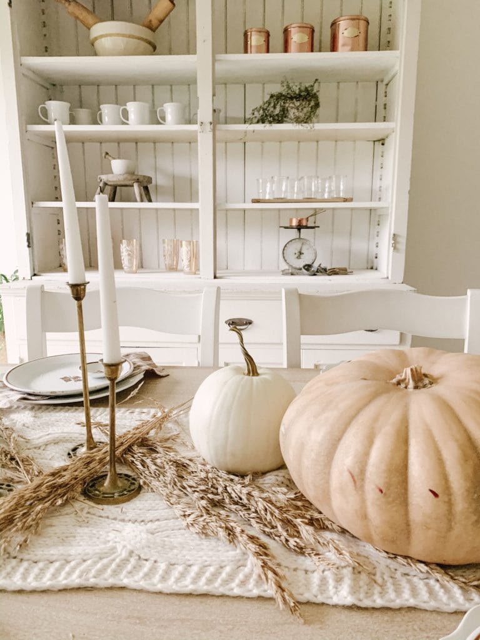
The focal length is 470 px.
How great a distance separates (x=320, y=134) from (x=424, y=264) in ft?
2.72

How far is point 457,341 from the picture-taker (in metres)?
2.39

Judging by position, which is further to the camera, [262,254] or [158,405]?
[262,254]

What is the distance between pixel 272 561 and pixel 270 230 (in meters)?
2.02

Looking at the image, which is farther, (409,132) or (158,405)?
(409,132)

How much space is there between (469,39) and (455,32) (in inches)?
2.6

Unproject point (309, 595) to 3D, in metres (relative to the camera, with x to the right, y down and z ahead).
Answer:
(0.06, 0.23, 0.39)

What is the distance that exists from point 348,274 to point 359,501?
1773mm

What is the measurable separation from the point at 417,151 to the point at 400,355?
1968 millimetres

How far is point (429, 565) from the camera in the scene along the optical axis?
42 cm

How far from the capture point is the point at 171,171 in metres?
2.30

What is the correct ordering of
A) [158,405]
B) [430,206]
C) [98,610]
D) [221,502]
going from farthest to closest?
[430,206] → [158,405] → [221,502] → [98,610]

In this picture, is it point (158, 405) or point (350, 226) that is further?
point (350, 226)

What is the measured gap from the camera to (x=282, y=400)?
57 cm

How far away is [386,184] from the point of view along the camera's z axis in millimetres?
2082

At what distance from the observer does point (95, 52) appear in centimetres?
218

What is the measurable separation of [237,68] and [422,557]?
6.58 feet

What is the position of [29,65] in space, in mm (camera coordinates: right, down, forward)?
(-875, -1057, 1946)

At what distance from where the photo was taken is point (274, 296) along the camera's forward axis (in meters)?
1.92

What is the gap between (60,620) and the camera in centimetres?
37

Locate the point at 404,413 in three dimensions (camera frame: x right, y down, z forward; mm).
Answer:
(152, 86, 433)

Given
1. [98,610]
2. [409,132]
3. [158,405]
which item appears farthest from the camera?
[409,132]

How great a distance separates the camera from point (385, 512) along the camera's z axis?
405 mm
